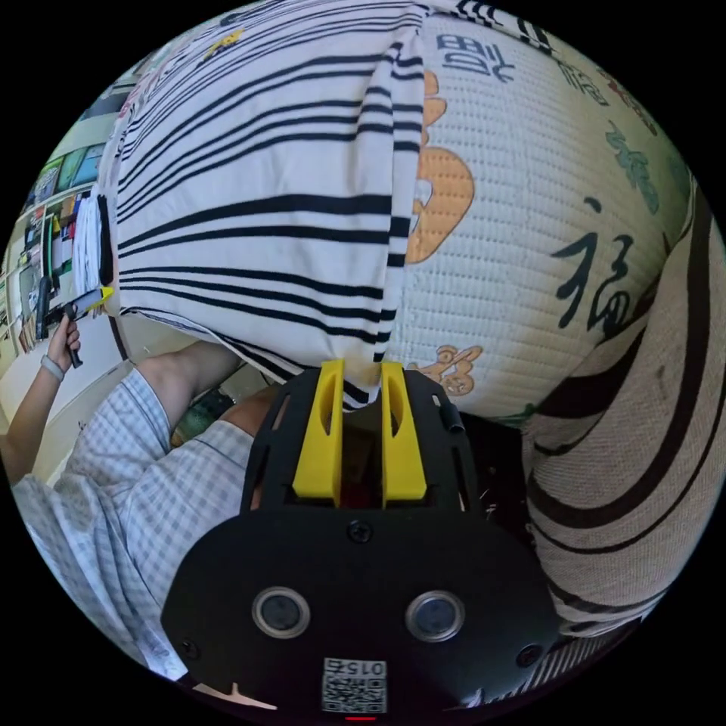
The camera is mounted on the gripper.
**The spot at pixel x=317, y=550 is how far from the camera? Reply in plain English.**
Measured from the camera, the spot at pixel x=317, y=550 is 4.0 centimeters away.

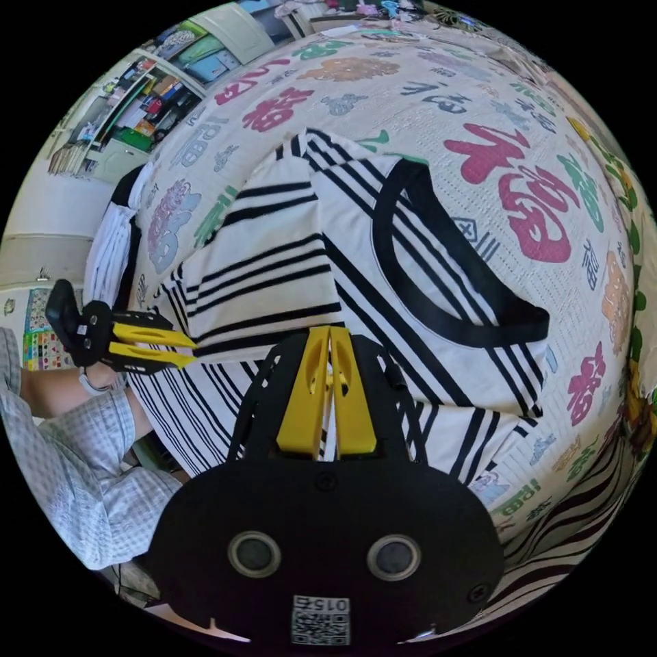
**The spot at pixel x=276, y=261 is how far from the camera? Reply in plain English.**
Measured from the camera, the spot at pixel x=276, y=261 is 19.4 centimeters away.

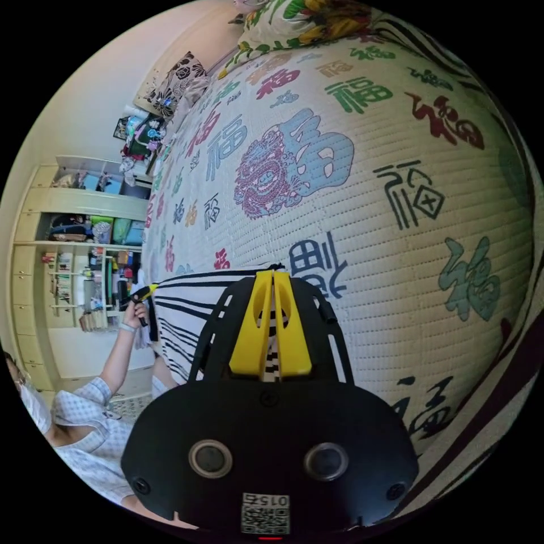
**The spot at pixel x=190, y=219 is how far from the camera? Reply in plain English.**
Measured from the camera, the spot at pixel x=190, y=219 is 34.6 centimeters away.

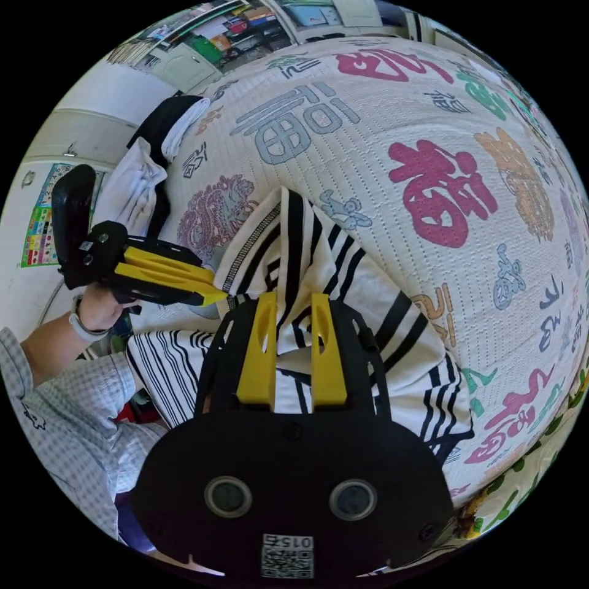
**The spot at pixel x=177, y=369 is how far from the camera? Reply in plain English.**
Measured from the camera, the spot at pixel x=177, y=369 is 31.4 centimeters away.

